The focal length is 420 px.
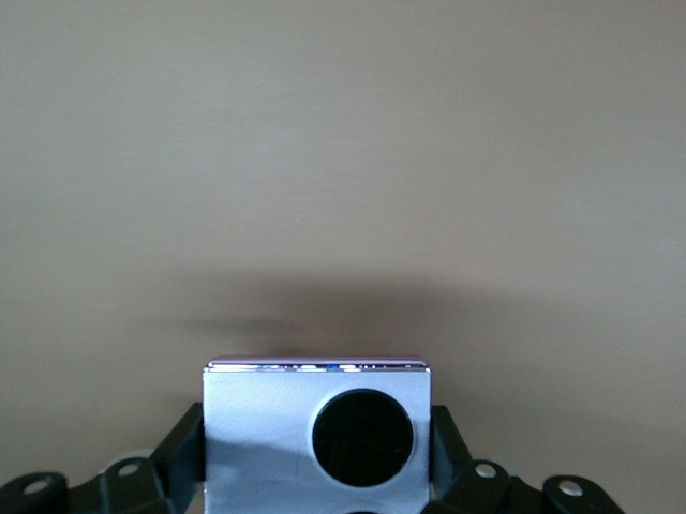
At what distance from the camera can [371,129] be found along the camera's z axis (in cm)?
19.3

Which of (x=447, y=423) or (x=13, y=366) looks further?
(x=13, y=366)

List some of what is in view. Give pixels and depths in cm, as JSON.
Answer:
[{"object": "lavender-white phone", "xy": [268, 428], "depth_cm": 12.9}]

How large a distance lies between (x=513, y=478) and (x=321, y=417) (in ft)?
0.185

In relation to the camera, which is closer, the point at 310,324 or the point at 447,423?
the point at 447,423

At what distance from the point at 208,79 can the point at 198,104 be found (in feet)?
0.039

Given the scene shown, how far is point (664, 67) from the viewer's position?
7.79 inches

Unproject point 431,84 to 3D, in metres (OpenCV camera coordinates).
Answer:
(0.040, -0.083, 0.192)

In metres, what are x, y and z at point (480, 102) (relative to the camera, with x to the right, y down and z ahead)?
(0.063, -0.075, 0.194)

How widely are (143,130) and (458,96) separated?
0.145 m

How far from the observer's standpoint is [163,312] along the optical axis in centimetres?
19.5

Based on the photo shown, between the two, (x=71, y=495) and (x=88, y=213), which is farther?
(x=88, y=213)

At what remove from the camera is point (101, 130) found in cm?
18.5

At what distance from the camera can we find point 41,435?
19.6 cm

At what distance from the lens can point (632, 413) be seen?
21.4cm

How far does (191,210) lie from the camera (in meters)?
0.191

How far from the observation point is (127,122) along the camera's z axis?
0.608 feet

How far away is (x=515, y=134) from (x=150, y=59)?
171 mm
